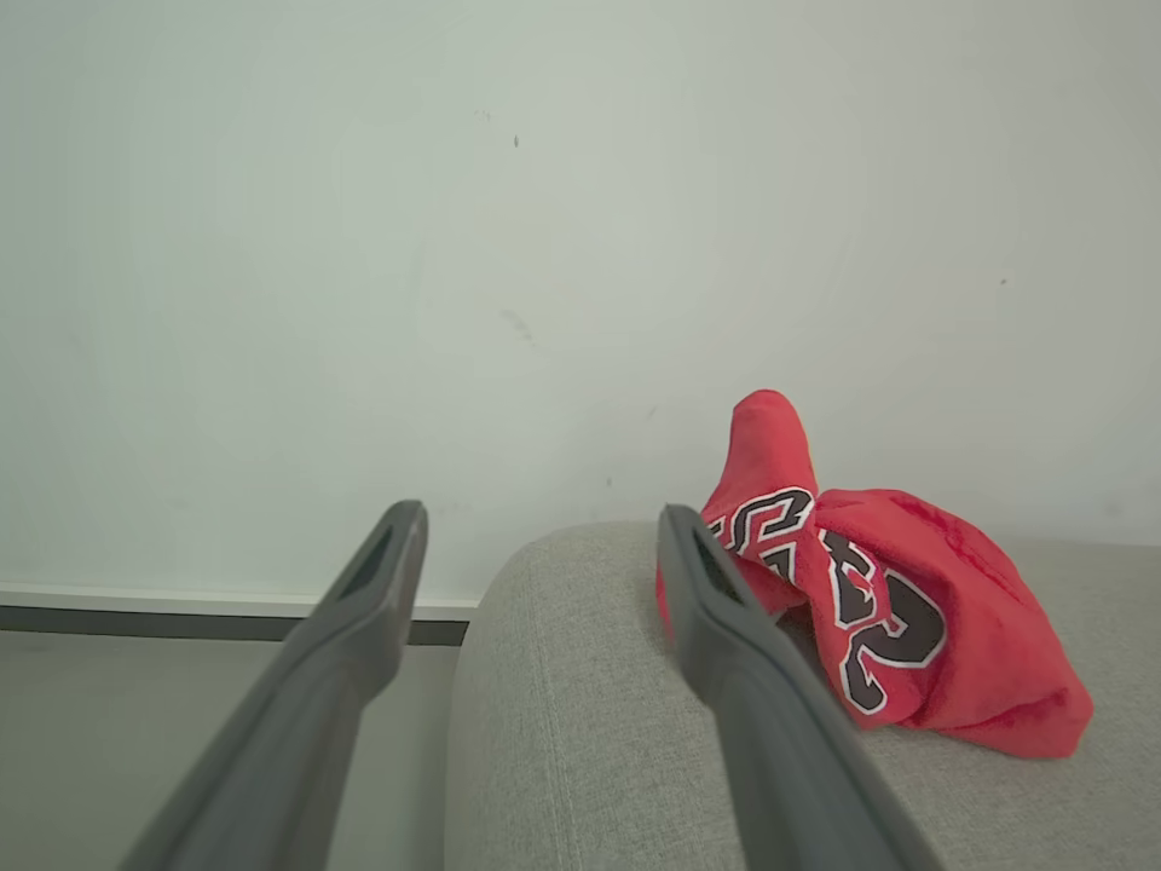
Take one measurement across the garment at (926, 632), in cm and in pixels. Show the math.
Actual size ≈ 20.9 cm
Edges: (741, 403), (1026, 756)
Size in pixels = √((1026 − 741)² + (756 − 403)²) = 454 px
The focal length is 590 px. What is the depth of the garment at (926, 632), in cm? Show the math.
Distance = focal length × actual size ÷ size in pixels = 590 × 20.9 ÷ 454 = 27.2 cm
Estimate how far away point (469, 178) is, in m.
0.533
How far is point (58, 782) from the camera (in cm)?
54.2
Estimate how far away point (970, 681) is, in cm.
24.6
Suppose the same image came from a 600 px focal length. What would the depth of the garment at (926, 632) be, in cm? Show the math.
Distance = focal length × actual size ÷ size in pixels = 600 × 20.9 ÷ 454 = 27.6 cm
